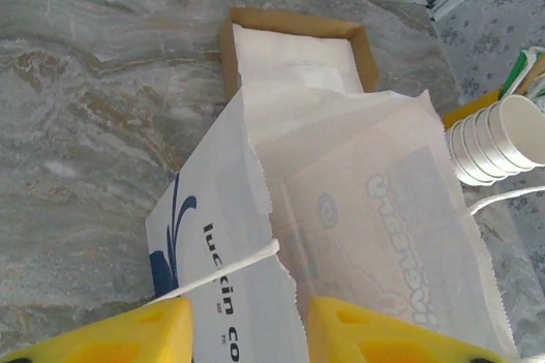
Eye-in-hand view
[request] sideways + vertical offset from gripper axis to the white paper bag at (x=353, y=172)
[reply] 74 mm right, 55 mm down
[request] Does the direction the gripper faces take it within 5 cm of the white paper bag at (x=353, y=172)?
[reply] no
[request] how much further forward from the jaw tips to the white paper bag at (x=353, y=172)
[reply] about 191 mm
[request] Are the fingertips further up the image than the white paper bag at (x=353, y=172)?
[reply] no
